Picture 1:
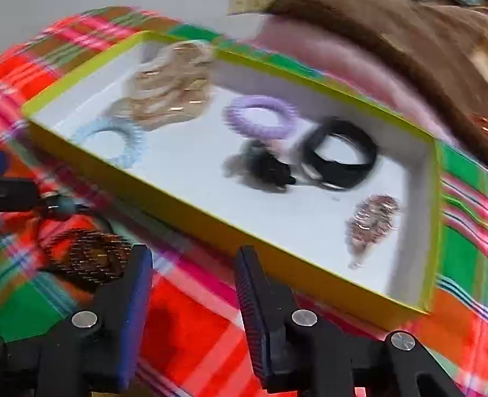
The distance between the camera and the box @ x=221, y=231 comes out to 16.4cm.
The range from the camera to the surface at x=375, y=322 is 16.3cm.
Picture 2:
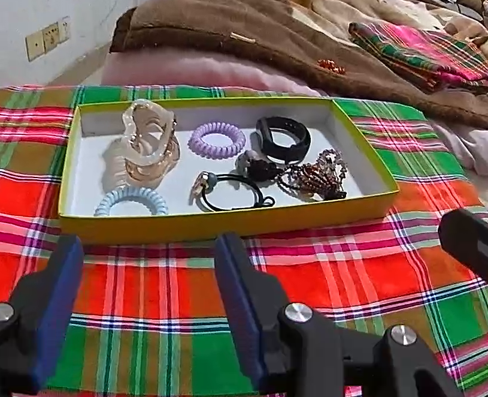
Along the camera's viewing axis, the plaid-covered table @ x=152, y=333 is 21.7cm out.
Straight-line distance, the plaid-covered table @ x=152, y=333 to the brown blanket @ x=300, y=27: 66.3cm.
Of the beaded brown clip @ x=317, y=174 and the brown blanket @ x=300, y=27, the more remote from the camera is the brown blanket.
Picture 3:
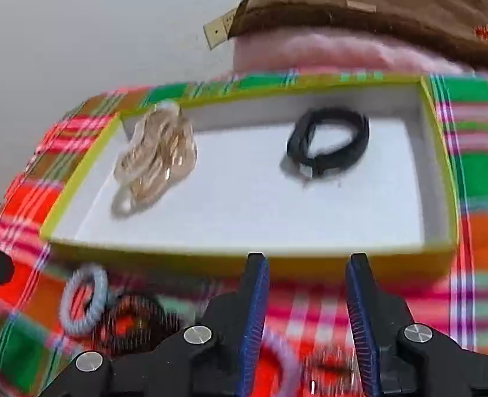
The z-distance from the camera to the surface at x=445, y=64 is 35.2cm.
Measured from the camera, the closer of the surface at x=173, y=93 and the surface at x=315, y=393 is the surface at x=315, y=393.
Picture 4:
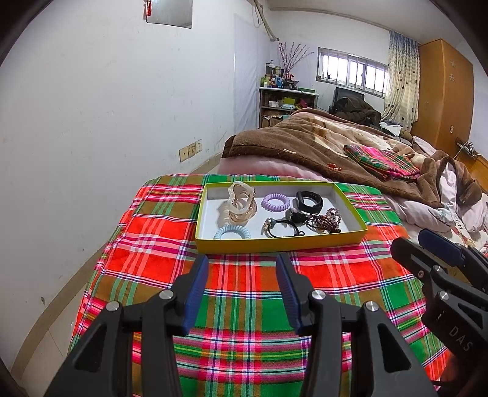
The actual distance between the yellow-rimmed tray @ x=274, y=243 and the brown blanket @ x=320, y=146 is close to 58.2cm.
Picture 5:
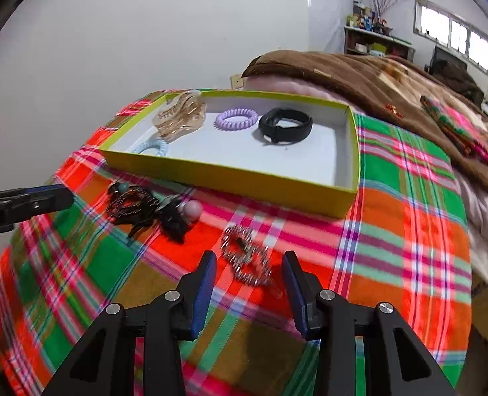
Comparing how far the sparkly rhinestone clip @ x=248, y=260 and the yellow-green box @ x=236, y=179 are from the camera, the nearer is the sparkly rhinestone clip.
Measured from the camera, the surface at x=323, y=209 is 14.1cm away.
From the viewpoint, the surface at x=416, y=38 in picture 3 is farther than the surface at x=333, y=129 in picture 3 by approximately 9.3cm.
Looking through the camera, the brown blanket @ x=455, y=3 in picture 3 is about 40.5cm away.
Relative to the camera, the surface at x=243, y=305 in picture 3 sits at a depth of 9.5cm.
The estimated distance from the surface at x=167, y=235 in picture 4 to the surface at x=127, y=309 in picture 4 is 23.8cm.
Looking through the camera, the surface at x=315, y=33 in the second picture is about 70.2cm away.
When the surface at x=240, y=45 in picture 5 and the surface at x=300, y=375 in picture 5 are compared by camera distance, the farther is the surface at x=240, y=45 in picture 5.
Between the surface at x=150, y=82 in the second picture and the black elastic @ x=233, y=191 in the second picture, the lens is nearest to the black elastic @ x=233, y=191 in the second picture.
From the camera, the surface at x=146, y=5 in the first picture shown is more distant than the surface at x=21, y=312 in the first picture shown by 73.2cm.
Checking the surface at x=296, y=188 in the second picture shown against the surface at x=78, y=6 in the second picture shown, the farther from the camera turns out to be the surface at x=78, y=6 in the second picture shown.
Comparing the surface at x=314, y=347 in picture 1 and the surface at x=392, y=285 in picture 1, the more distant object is the surface at x=392, y=285 in picture 1.
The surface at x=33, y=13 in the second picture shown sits 95.5cm from the camera.
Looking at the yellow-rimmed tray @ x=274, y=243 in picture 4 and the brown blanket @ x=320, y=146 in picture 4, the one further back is the brown blanket.
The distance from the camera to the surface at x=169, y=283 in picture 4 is 22.6cm.
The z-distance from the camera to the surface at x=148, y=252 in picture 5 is 14.0cm.
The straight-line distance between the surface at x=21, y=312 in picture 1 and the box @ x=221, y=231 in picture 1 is 11.5cm.
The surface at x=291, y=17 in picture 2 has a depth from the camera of 70.1cm.
